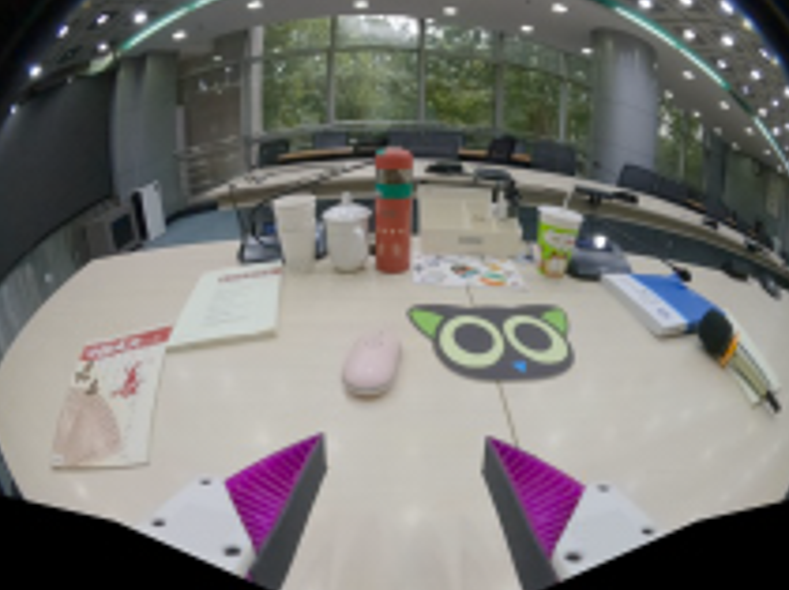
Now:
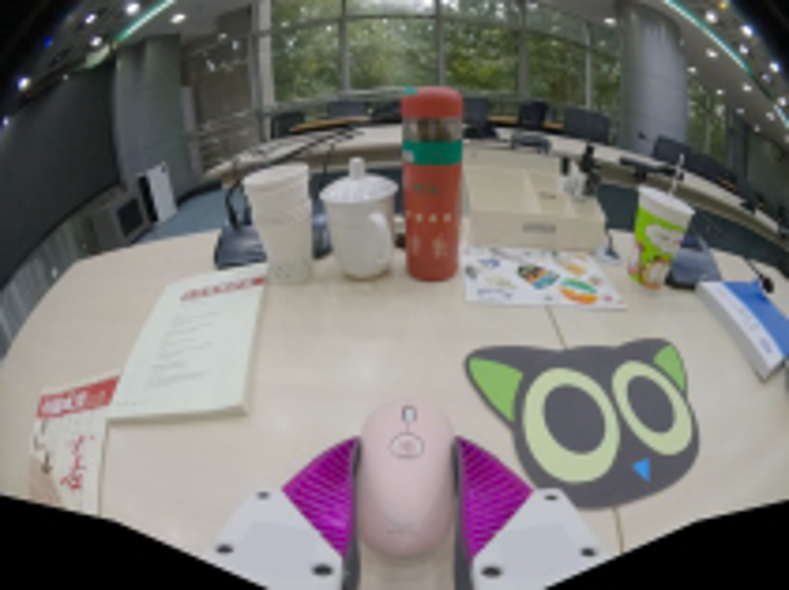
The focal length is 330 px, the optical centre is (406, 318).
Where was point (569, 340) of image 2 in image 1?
[477, 302]
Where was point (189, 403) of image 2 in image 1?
[238, 332]
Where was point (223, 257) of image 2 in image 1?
[247, 256]
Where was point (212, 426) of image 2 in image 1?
[253, 344]
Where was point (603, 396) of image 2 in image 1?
[494, 330]
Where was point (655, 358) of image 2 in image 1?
[543, 315]
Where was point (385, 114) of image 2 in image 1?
[365, 148]
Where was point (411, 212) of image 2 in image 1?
[379, 227]
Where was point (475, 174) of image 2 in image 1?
[426, 204]
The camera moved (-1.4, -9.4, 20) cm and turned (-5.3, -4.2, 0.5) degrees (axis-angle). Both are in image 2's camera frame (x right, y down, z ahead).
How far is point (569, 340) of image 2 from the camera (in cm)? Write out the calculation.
Same point in image 1: (477, 302)
Lens distortion: too large to triangulate
Estimated depth ≈ 30.7 cm
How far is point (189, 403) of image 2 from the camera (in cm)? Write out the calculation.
Same point in image 1: (238, 332)
Lens distortion: too large to triangulate
Estimated depth ≈ 23.7 cm
